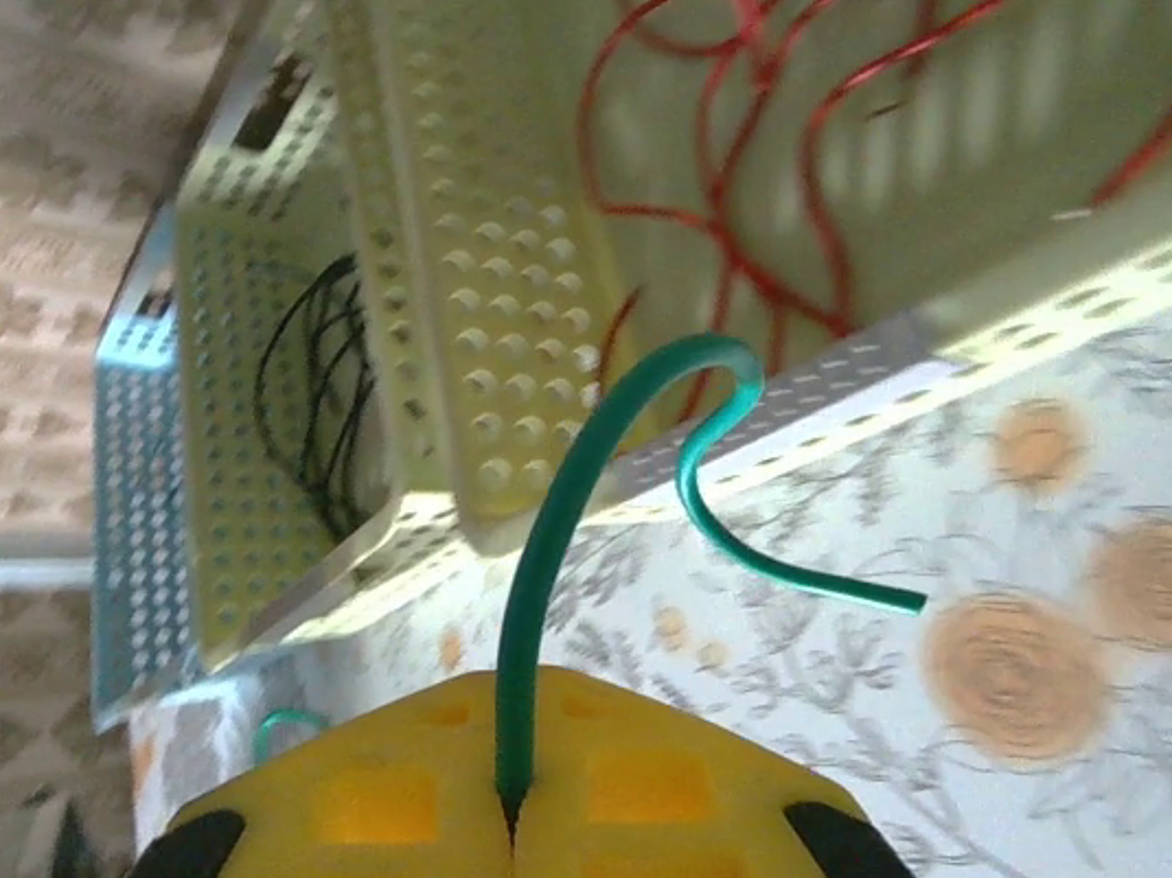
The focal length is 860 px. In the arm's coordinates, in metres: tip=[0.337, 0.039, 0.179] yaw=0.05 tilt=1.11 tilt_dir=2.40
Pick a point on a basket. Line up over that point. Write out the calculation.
Basket: pixel (960, 176)
Spot straight below the gripper: (1117, 651)
Error right in the image ≈ -0.012 m
Error up in the image ≈ 0.119 m
Image right, in the arm's axes = (cos(yaw), sin(yaw)) = (cos(0.05), sin(0.05)) = (0.999, 0.050)
Image up, in the arm's axes = (-sin(yaw), cos(yaw)) = (-0.050, 0.999)
Move = error right × image right + error up × image up = -0.012 × (0.999, 0.050) + 0.119 × (-0.050, 0.999) = (-0.018, 0.118) m
Target = tip + move = (0.337, 0.039) + (-0.018, 0.118) = (0.319, 0.157) m
Length of the move = √((-0.018)² + 0.118²) = 0.119 m
Lined up before moving (within 0.02 m)? 0.119 ≥ 0.02, so no
